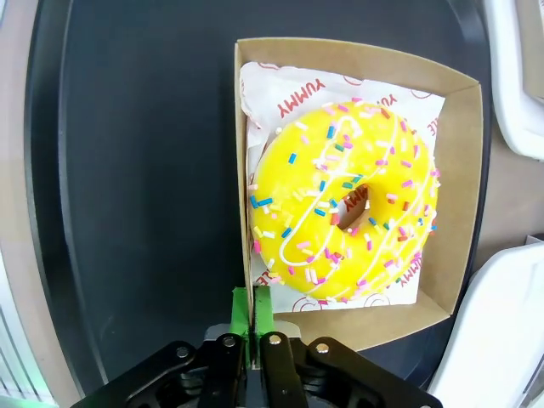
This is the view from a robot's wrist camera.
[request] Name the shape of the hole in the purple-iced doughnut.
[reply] The icing isn't purple, it's yellow; the hole is roughly oval.
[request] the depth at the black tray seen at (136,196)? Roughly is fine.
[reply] 14 cm
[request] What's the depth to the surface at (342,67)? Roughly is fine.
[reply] 12 cm
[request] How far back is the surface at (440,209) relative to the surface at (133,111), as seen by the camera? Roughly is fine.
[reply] 3 cm
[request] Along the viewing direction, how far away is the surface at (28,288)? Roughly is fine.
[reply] 13 cm
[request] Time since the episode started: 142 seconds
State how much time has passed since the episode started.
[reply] 142 seconds
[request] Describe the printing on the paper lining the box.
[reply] The white paper is printed with red lettering, including the word "YUMMY".
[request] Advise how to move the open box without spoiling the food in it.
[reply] Grip a side wall gently and keep it level.
